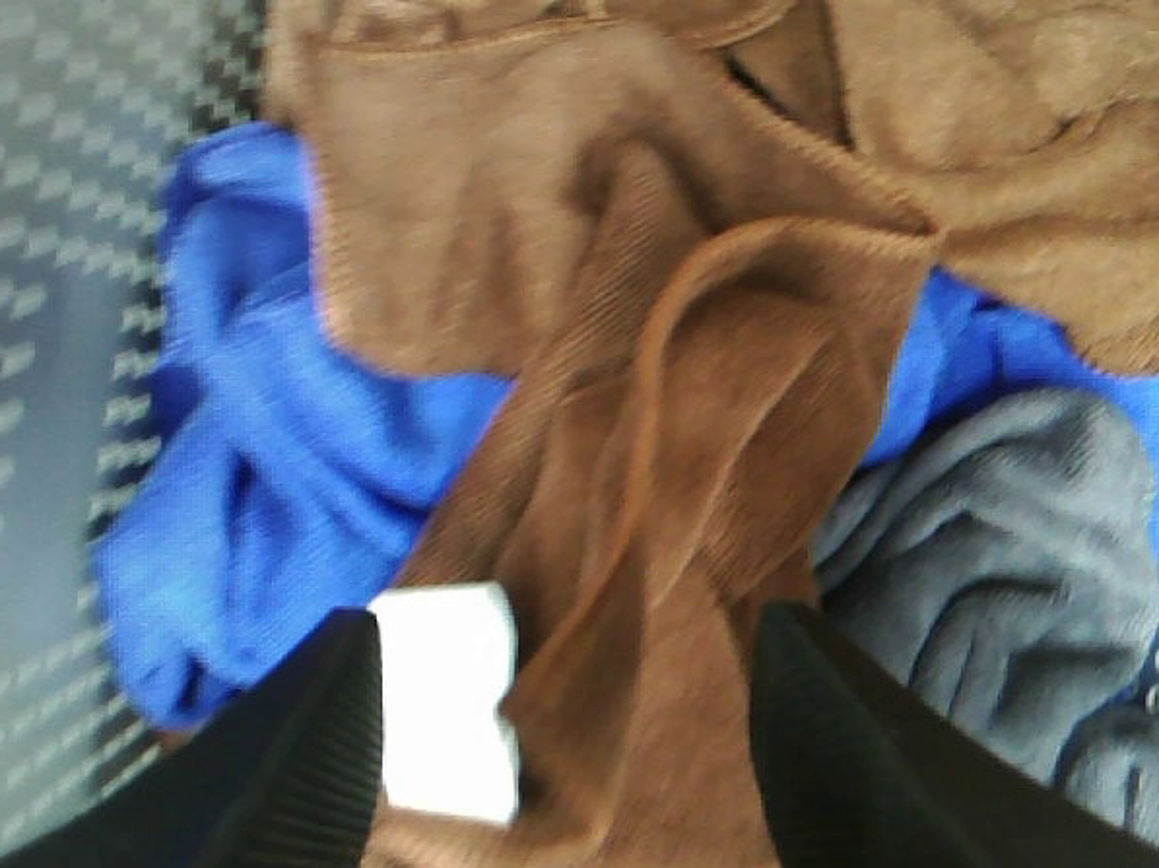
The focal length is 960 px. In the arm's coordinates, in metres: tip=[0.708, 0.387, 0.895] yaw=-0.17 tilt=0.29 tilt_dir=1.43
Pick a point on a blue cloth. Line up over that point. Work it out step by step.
Blue cloth: at (259, 505)
Spot straight below the gripper: (560, 598)
Gap right in the image ≈ -0.067 m
Gap up in the image ≈ 0.007 m
Image right, in the arm's axes = (cos(yaw), sin(yaw)) = (cos(-0.17), sin(-0.17)) = (0.986, -0.169)
Image up, in the arm's axes = (-sin(yaw), cos(yaw)) = (0.169, 0.986)
Move = gap right × image right + gap up × image up = -0.067 × (0.986, -0.169) + 0.007 × (0.169, 0.986) = (-0.065, 0.018) m
Goal = tip + move = (0.708, 0.387) + (-0.065, 0.018) = (0.643, 0.405) m
Length of the move = √((-0.065)² + 0.018²) = 0.067 m
Already lined up (within 0.02 m)? 0.067 ≥ 0.02, so no
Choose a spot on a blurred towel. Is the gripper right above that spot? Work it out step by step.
Blurred towel: at (664, 546)
Spot straight below the gripper: (560, 598)
Gap right in the image ≈ 0.018 m
Gap up in the image ≈ 0.006 m
Image right, in the arm's axes = (cos(yaw), sin(yaw)) = (cos(-0.17), sin(-0.17)) = (0.986, -0.169)
Image up, in the arm's axes = (-sin(yaw), cos(yaw)) = (0.169, 0.986)
Move = gap right × image right + gap up × image up = 0.018 × (0.986, -0.169) + 0.006 × (0.169, 0.986) = (0.019, 0.003) m
Goal = tip + move = (0.708, 0.387) + (0.019, 0.003) = (0.727, 0.390) m
Length of the move = √(0.019² + 0.003²) = 0.019 m
Lined up (within 0.02 m)? 0.019 < 0.02, so yes
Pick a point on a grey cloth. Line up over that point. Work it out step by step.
Grey cloth: at (1004, 546)
Spot straight below the gripper: (560, 598)
Gap right in the image ≈ 0.101 m
Gap up in the image ≈ -0.001 m
Image right, in the arm's axes = (cos(yaw), sin(yaw)) = (cos(-0.17), sin(-0.17)) = (0.986, -0.169)
Image up, in the arm's axes = (-sin(yaw), cos(yaw)) = (0.169, 0.986)
Move = gap right × image right + gap up × image up = 0.101 × (0.986, -0.169) + (-0.001) × (0.169, 0.986) = (0.099, -0.018) m
Goal = tip + move = (0.708, 0.387) + (0.099, -0.018) = (0.807, 0.369) m
Length of the move = √(0.099² + (-0.018)²) = 0.101 m
Already lined up (within 0.02 m)? 0.101 ≥ 0.02, so no
